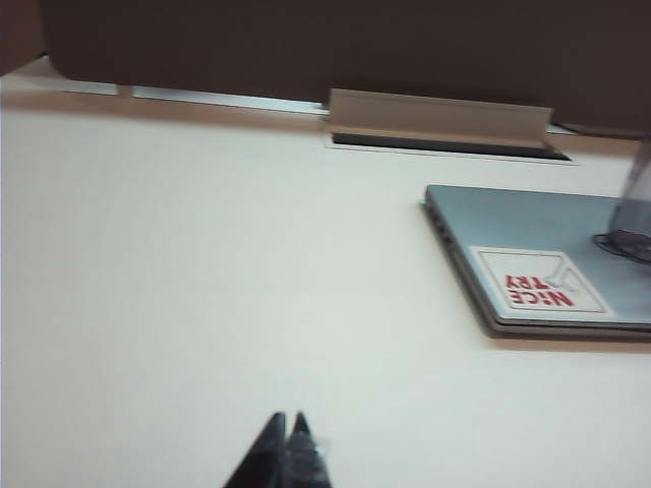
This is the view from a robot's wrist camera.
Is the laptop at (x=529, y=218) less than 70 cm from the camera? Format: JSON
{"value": true}
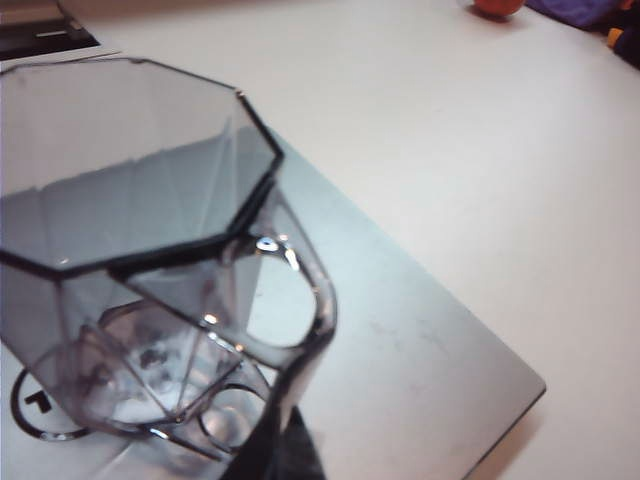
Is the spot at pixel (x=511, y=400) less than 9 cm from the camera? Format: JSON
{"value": false}
